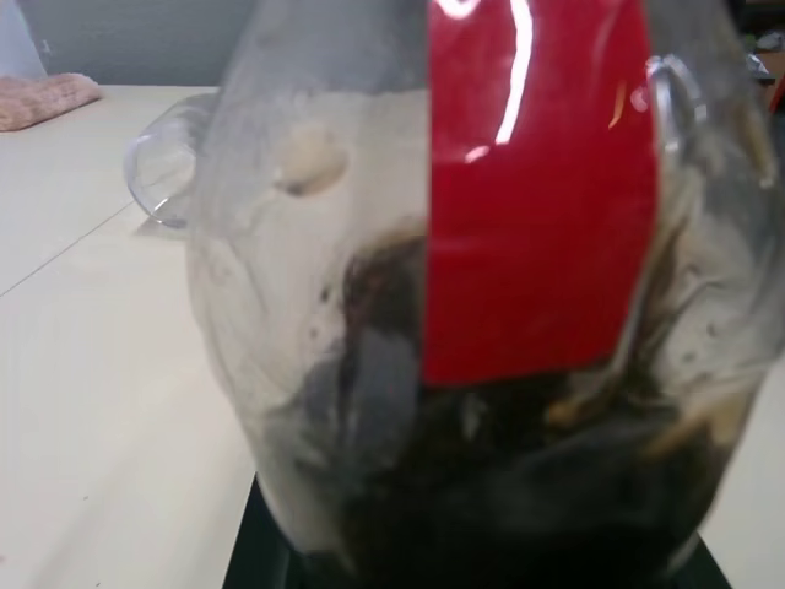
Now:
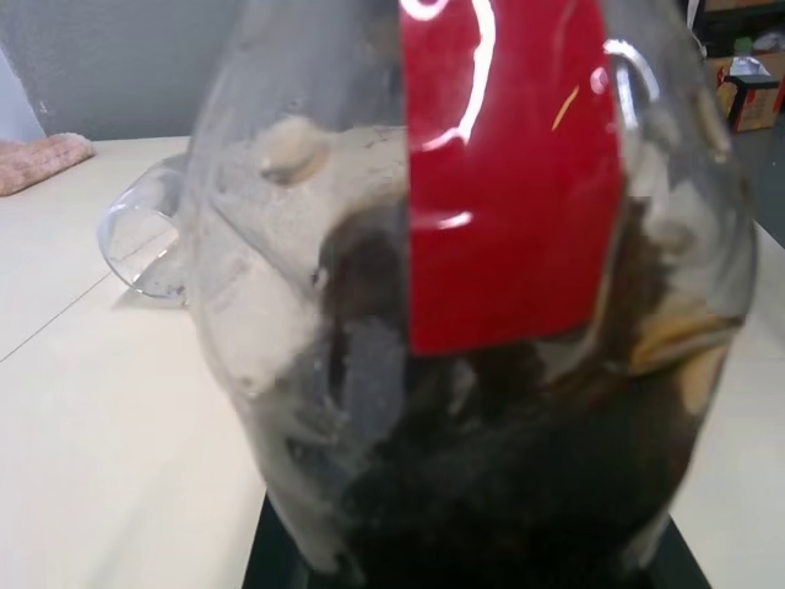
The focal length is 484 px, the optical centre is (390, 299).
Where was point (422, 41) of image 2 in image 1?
moved
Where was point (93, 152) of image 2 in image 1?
[101, 95]
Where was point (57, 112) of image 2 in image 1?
[60, 52]
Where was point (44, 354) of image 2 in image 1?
[67, 273]
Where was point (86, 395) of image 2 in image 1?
[110, 309]
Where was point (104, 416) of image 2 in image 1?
[129, 327]
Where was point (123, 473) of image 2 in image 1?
[149, 373]
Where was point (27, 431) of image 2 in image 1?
[57, 336]
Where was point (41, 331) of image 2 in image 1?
[61, 254]
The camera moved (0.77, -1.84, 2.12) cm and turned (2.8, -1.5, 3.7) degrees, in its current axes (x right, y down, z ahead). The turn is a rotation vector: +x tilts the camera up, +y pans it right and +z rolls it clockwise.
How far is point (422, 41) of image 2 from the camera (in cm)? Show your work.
In image 1: it moved, so can't triangulate
Estimated depth ≈ 9.6 cm
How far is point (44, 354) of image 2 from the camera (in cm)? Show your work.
In image 1: (67, 273)
Lens distortion: small
Without the rotation = (67, 273) rotated by (-2.8, 1.5, -3.7) degrees = (85, 317)
Parallax in x = 85 − 44 = 41 px
Pixels from centre = 85 − 390 = -305 px
Depth = (focal length × move right − pixels from centre × move ahead) / parallax = (484 × 0.77 − (-305) × 2.12) / 41 = (372.68 − (-646.6)) / 41 = 1019.28 / 41 = 24.9 cm
